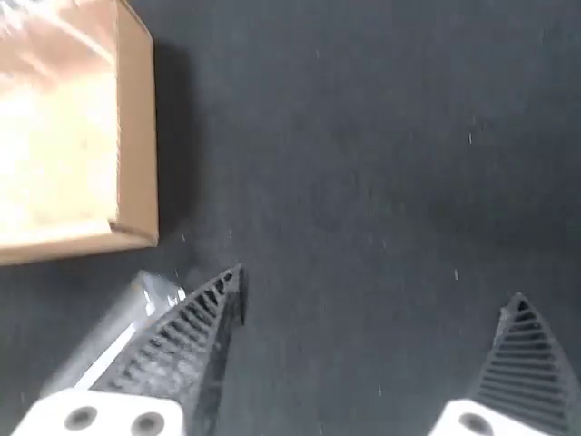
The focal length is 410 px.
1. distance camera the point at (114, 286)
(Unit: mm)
258
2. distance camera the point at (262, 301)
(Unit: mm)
236
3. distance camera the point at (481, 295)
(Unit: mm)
213
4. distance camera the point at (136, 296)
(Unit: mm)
254
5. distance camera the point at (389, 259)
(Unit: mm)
226
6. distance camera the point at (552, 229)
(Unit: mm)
212
